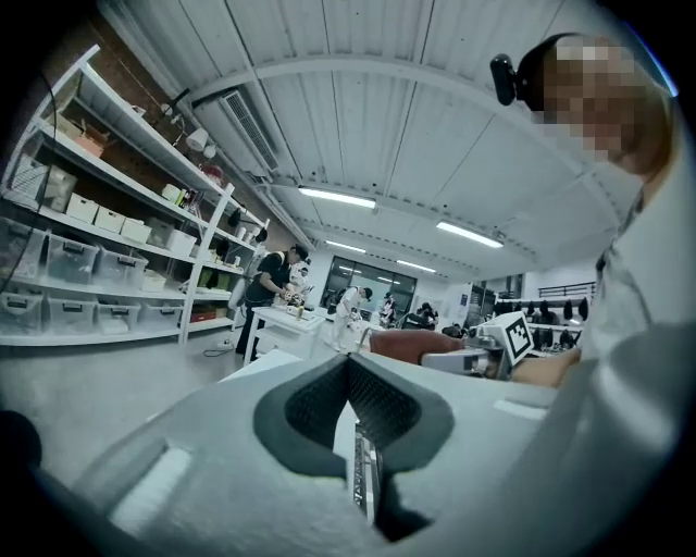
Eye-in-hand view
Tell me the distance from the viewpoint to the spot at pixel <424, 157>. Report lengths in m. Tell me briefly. 1.60 m or so.
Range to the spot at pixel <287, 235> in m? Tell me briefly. Approximately 4.69 m.
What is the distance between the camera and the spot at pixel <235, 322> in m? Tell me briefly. 2.41 m from the camera.
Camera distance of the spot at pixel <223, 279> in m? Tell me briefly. Roughly 2.24 m from the viewpoint.
